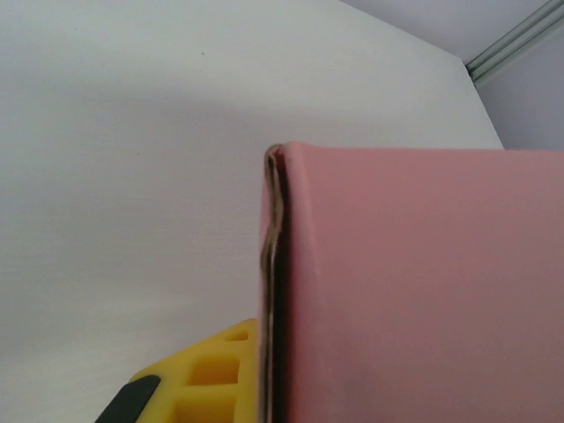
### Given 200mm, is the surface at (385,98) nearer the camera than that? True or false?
False.

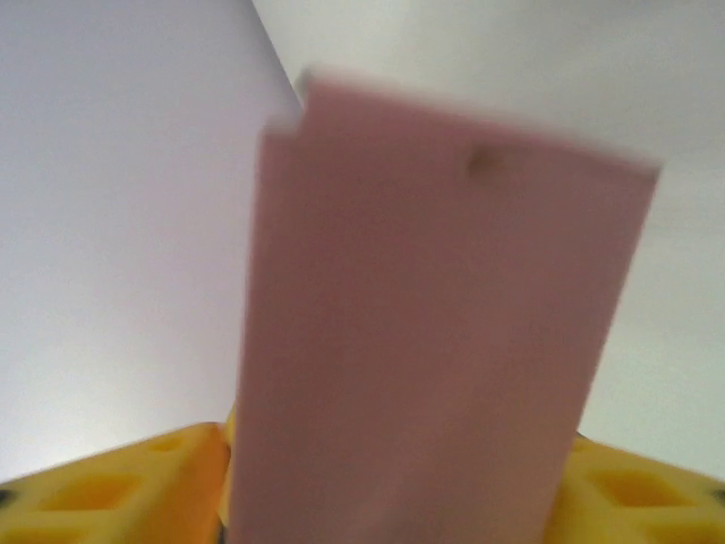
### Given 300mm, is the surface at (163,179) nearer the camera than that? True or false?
False.

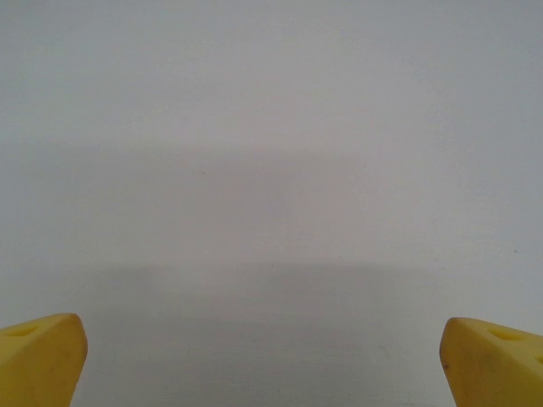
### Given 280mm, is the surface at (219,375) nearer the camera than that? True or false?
True.

